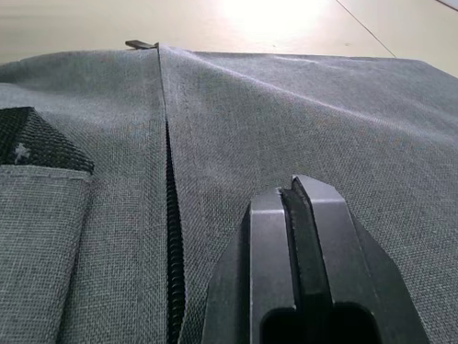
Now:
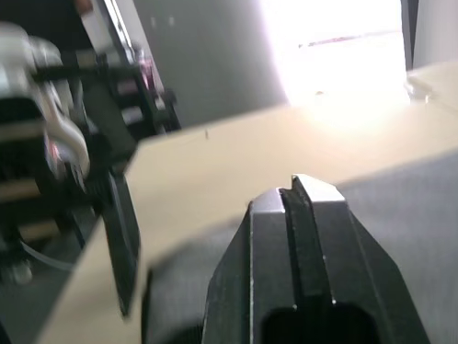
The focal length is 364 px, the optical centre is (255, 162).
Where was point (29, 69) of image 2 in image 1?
out of view
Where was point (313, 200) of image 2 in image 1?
on the gripper
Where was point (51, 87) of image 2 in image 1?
out of view
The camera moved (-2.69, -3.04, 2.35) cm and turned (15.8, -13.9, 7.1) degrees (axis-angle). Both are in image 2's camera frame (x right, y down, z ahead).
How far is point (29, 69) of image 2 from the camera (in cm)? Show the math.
In image 1: out of view, so can't triangulate
Depth ≈ 16.1 cm
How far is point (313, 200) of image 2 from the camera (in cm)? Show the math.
In image 1: it moves with the camera, so can't triangulate
Depth ≈ 7.6 cm
